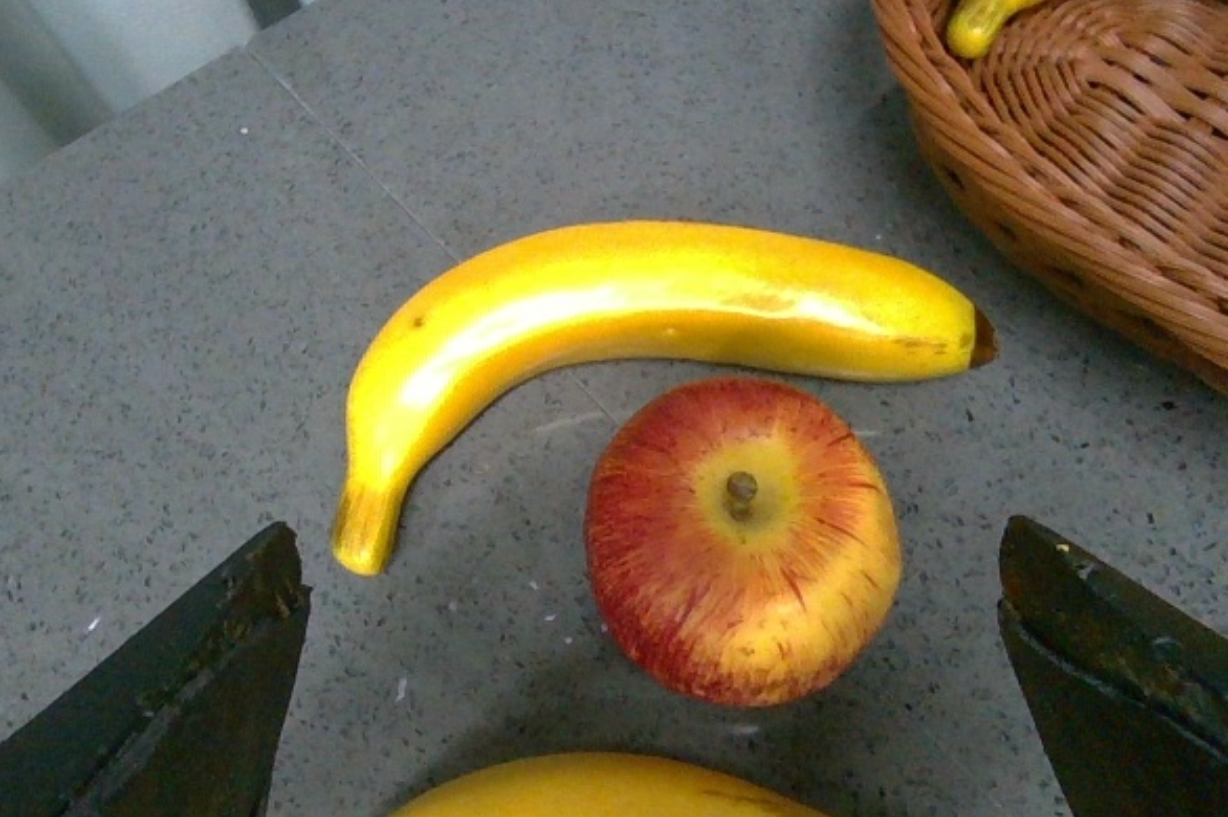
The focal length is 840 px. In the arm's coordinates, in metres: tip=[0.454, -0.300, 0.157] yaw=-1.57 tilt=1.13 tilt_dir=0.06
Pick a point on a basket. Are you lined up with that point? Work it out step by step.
Basket: pixel (1076, 143)
Going straight down, the gripper lands at: (647, 734)
Gap right in the picture ≈ 0.149 m
Gap up in the picture ≈ 0.173 m
Picture right, in the arm's axes = (cos(yaw), sin(yaw)) = (cos(-1.57), sin(-1.57)) = (0.001, -1.000)
Picture up, in the arm's axes = (-sin(yaw), cos(yaw)) = (1.000, 0.001)
Move = gap right × picture right + gap up × picture up = 0.149 × (0.001, -1.000) + 0.173 × (1.000, 0.001) = (0.173, -0.149) m
Target = tip + move = (0.454, -0.300) + (0.173, -0.149) = (0.627, -0.449) m
Distance to move = √(0.173² + (-0.149)²) = 0.228 m
Lined up (within 0.02 m)? 0.228 ≥ 0.02, so no
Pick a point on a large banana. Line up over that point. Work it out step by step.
Large banana: pixel (621, 290)
Going straight down, the gripper lands at: (647, 734)
Gap right in the picture ≈ -0.001 m
Gap up in the picture ≈ 0.109 m
Picture right, in the arm's axes = (cos(yaw), sin(yaw)) = (cos(-1.57), sin(-1.57)) = (0.001, -1.000)
Picture up, in the arm's axes = (-sin(yaw), cos(yaw)) = (1.000, 0.001)
Move = gap right × picture right + gap up × picture up = -0.001 × (0.001, -1.000) + 0.109 × (1.000, 0.001) = (0.109, 0.001) m
Target = tip + move = (0.454, -0.300) + (0.109, 0.001) = (0.563, -0.299) m
Distance to move = √(0.109² + 0.001²) = 0.109 m
Lined up already (within 0.02 m)? 0.109 ≥ 0.02, so no
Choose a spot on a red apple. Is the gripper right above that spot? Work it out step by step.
Red apple: pixel (740, 526)
Going straight down, the gripper lands at: (647, 734)
Gap right in the picture ≈ 0.022 m
Gap up in the picture ≈ 0.029 m
Picture right, in the arm's axes = (cos(yaw), sin(yaw)) = (cos(-1.57), sin(-1.57)) = (0.001, -1.000)
Picture up, in the arm's axes = (-sin(yaw), cos(yaw)) = (1.000, 0.001)
Move = gap right × picture right + gap up × picture up = 0.022 × (0.001, -1.000) + 0.029 × (1.000, 0.001) = (0.029, -0.022) m
Target = tip + move = (0.454, -0.300) + (0.029, -0.022) = (0.483, -0.322) m
Distance to move = √(0.029² + (-0.022)²) = 0.036 m
Lined up (within 0.02 m)? 0.036 ≥ 0.02, so no
